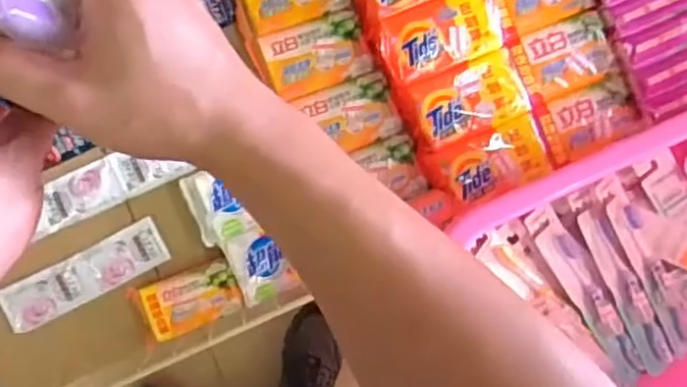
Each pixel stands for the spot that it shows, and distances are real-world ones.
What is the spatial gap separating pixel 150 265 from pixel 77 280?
70 mm

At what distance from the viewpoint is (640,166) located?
0.840 metres

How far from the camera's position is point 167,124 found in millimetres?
259

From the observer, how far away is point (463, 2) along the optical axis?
638mm

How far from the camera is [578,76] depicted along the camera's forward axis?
0.672 metres

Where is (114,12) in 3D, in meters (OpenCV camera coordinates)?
(-0.087, -0.069, 0.247)

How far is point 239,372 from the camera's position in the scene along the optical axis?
3.979 ft

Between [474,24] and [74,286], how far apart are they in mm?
466

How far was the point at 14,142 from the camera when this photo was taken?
0.905ft

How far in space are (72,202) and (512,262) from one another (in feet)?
1.633

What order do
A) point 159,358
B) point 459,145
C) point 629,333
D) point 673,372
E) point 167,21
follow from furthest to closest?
point 673,372
point 629,333
point 459,145
point 159,358
point 167,21

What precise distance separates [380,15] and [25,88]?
42.4cm

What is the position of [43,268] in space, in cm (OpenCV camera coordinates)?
(-28.7, 7.2, 62.2)

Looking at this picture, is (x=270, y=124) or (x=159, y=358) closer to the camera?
(x=270, y=124)

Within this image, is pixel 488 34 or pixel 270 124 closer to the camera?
pixel 270 124

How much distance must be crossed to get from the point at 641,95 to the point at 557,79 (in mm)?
87

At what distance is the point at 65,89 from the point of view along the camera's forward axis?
0.250m

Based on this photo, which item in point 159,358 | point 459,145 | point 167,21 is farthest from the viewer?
point 459,145

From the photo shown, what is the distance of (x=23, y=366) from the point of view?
633mm

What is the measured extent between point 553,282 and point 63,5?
663 mm

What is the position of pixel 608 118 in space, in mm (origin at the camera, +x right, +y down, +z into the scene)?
(272, -77, 670)

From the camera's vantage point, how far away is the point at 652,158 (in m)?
0.832

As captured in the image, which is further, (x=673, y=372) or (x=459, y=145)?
(x=673, y=372)
